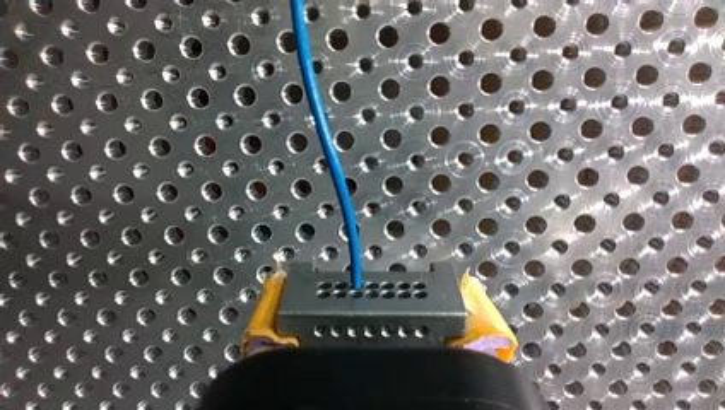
From the grey connector at column 371, row 299 to the surface at column 684, row 53 it is 170 mm.
Measured from the camera, the grey connector at column 371, row 299 is 114 mm away.
The surface at column 493, row 17 has a depth from the camera of 200 mm.
Looking through the camera, the surface at column 135, row 313 is about 247 mm away.
Between the surface at column 674, row 50 and the surface at column 117, row 306, the lens is nearest to the surface at column 674, row 50.
A string stretched from the surface at column 493, row 17 to the surface at column 135, row 313 would measure 207 mm.
The surface at column 684, row 53 lies at roughly 199 mm from the camera.
Seen from the camera, the surface at column 339, row 378 lies at a depth of 77 mm.
